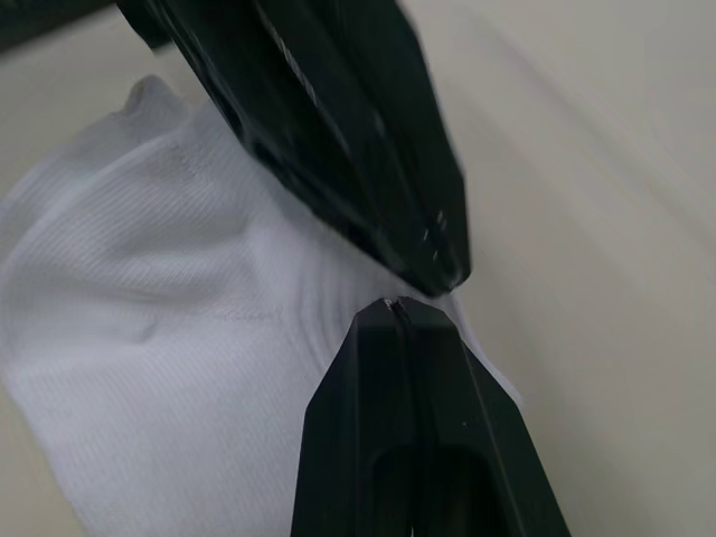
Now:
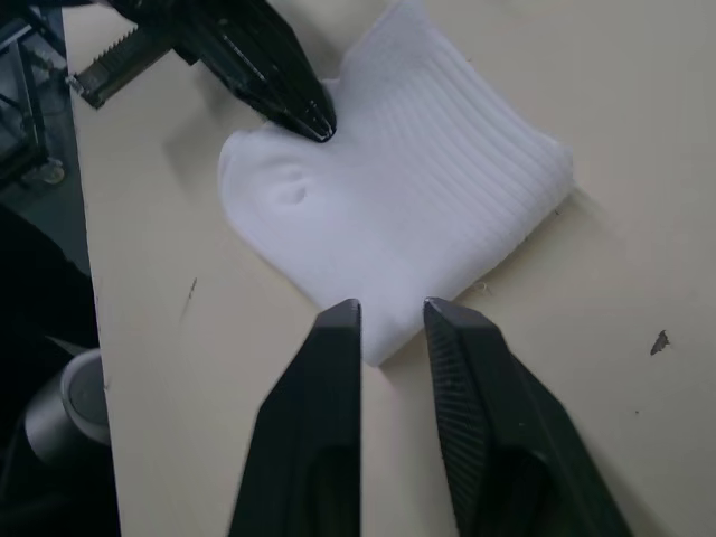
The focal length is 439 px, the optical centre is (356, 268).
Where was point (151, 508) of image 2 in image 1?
out of view
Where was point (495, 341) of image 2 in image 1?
on the gripper
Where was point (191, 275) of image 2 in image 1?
out of view
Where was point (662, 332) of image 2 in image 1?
out of view
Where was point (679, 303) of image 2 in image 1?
out of view
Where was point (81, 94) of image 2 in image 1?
out of view
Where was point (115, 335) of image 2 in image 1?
out of view
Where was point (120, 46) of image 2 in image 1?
out of view
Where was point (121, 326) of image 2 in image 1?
out of view
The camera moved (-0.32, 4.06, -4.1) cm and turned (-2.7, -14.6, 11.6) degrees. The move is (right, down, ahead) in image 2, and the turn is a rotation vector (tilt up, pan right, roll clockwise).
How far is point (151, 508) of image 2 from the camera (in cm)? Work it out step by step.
In image 1: out of view, so can't triangulate
Depth ≈ 13.2 cm
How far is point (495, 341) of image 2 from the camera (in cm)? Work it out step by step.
In image 1: it moves with the camera, so can't triangulate
Depth ≈ 7.3 cm
